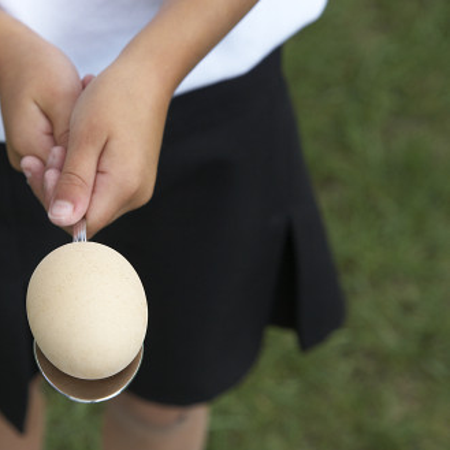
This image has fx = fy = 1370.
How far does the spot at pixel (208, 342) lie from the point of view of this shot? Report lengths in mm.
About 644 millimetres

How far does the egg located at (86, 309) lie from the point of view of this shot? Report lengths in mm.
About 506 millimetres

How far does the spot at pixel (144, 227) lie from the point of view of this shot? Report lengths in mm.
About 605 millimetres

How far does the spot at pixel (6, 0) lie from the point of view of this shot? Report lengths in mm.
About 562 millimetres

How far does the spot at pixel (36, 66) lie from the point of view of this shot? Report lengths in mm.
About 526 millimetres

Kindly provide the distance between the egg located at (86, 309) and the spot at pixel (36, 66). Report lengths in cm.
About 9.7 centimetres

